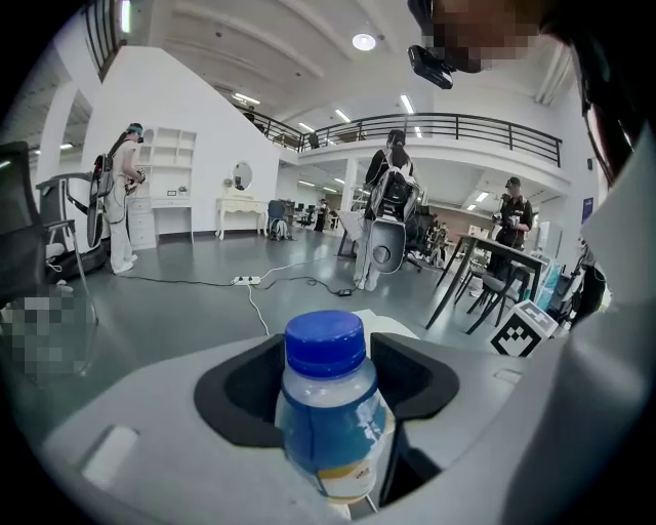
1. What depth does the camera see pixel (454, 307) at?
1.34 m.
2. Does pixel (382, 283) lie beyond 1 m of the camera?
Yep.
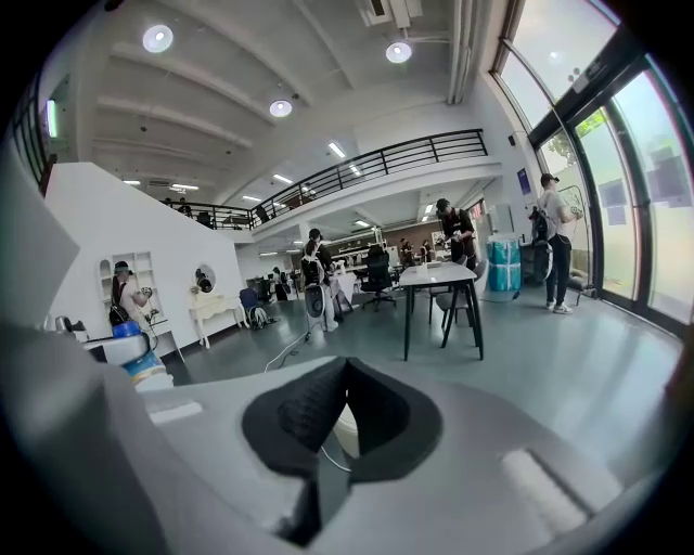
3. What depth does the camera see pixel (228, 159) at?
4.91 m.
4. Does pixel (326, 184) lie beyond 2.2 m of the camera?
Yep.
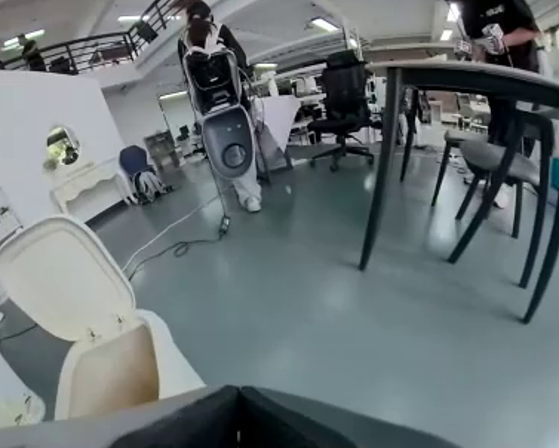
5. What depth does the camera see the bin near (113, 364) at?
0.30 m.
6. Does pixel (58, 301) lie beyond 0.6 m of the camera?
Nope.
